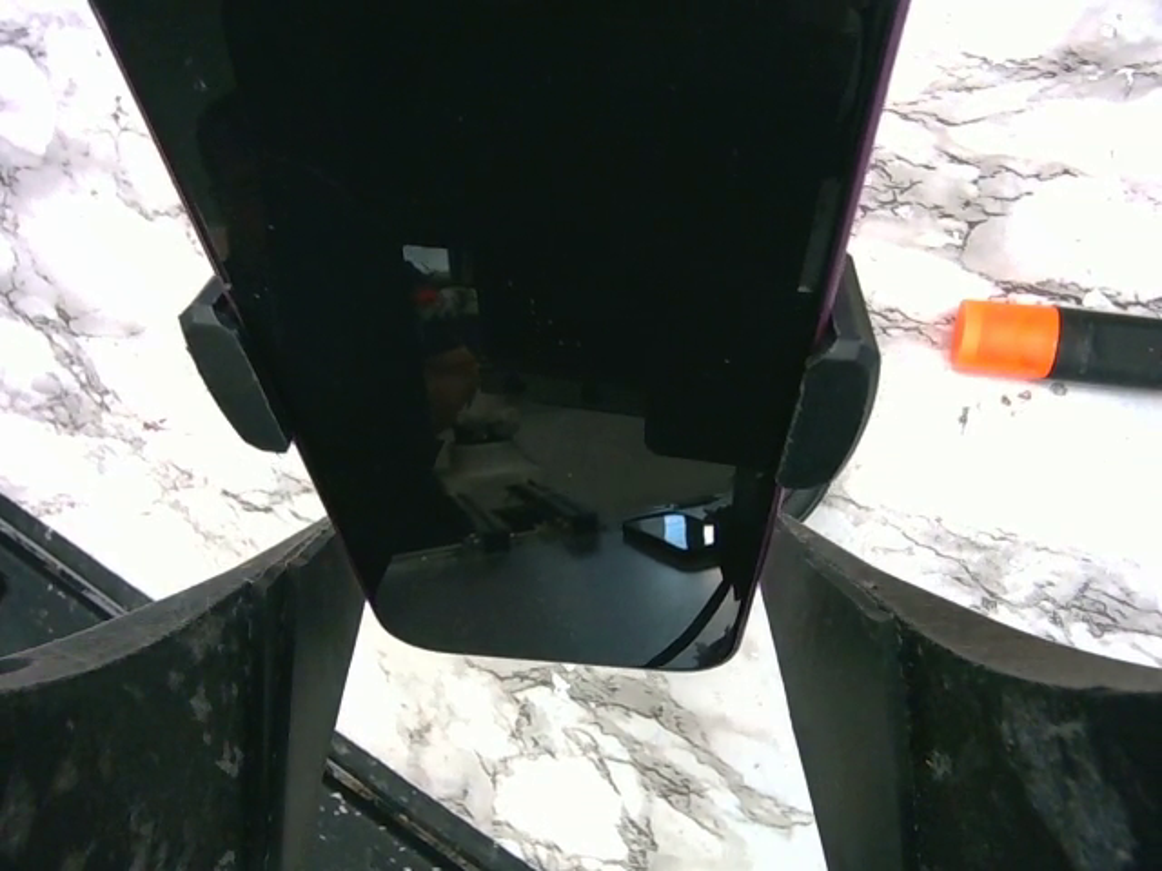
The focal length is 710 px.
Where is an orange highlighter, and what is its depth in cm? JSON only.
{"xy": [1010, 340], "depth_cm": 26.2}
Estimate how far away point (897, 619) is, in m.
0.09
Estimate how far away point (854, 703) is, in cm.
9.6
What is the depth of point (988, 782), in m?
0.06
